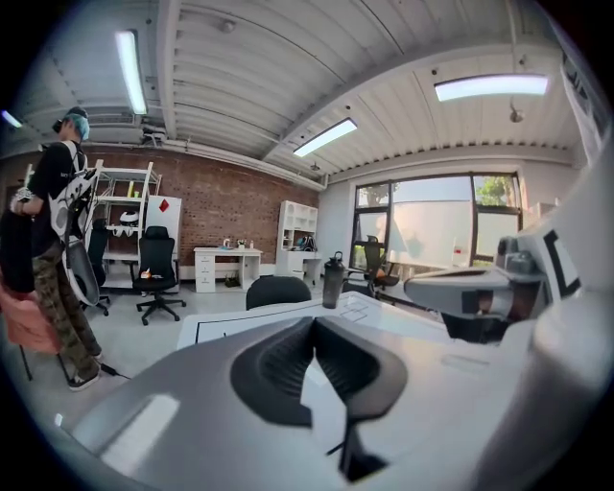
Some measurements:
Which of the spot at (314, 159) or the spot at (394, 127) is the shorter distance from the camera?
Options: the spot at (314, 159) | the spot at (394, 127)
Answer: the spot at (394, 127)
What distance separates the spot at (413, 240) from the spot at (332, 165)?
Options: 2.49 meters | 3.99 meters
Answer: 2.49 meters
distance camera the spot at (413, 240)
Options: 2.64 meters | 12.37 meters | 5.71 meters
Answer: 2.64 meters
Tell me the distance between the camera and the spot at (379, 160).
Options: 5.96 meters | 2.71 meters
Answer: 2.71 meters
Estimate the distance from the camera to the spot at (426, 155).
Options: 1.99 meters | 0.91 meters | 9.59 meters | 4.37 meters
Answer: 1.99 meters
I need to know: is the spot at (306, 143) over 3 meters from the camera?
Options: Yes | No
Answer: No
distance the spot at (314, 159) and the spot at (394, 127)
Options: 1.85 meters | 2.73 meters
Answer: 1.85 meters
